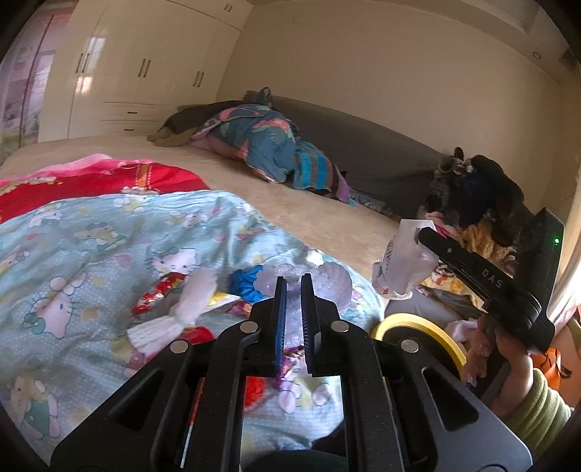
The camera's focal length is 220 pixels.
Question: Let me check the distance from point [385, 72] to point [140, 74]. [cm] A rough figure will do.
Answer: 256 cm.

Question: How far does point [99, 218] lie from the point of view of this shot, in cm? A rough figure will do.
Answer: 35 cm.

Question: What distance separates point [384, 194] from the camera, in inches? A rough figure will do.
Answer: 61 in.

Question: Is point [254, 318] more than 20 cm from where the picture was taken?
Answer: No.

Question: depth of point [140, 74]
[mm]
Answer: 1598 mm.

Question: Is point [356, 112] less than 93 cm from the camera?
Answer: No.

